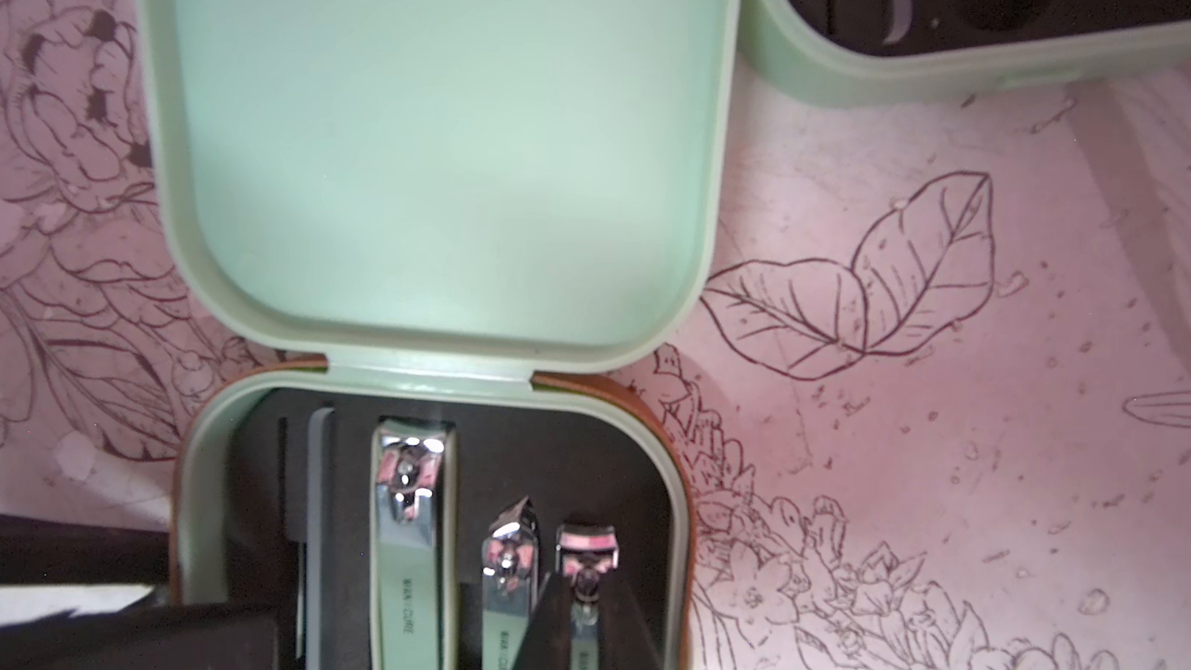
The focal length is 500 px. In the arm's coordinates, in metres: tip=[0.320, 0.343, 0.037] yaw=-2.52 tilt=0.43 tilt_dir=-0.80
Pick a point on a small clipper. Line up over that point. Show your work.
Small clipper: at (584, 553)
Where the gripper would land: (587, 587)
Offset right in the picture ≈ -0.002 m
Offset up in the picture ≈ 0.005 m
Picture right, in the arm's axes = (cos(yaw), sin(yaw)) = (cos(-2.52), sin(-2.52)) = (-0.813, -0.582)
Picture up, in the arm's axes = (-sin(yaw), cos(yaw)) = (0.582, -0.813)
Move = offset right · picture right + offset up · picture up = -0.002 · (-0.813, -0.582) + 0.005 · (0.582, -0.813) = (0.005, -0.003) m
New position = tip + move = (0.320, 0.343) + (0.005, -0.003) = (0.325, 0.340) m
Length of the move = √(0.005² + (-0.003)²) = 0.006 m
Already lined up (within 0.02 m)? 0.006 < 0.02, so yes
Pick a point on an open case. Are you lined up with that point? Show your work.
Open case: at (445, 116)
Where the gripper would land: (587, 587)
Offset right in the picture ≈ -0.028 m
Offset up in the picture ≈ 0.086 m
Picture right, in the arm's axes = (cos(yaw), sin(yaw)) = (cos(-2.52), sin(-2.52)) = (-0.813, -0.582)
Picture up, in the arm's axes = (-sin(yaw), cos(yaw)) = (0.582, -0.813)
Move = offset right · picture right + offset up · picture up = -0.028 · (-0.813, -0.582) + 0.086 · (0.582, -0.813) = (0.073, -0.054) m
New position = tip + move = (0.320, 0.343) + (0.073, -0.054) = (0.393, 0.289) m
Length of the move = √(0.073² + (-0.054)²) = 0.091 m
Lined up (within 0.02 m)? 0.091 ≥ 0.02, so no
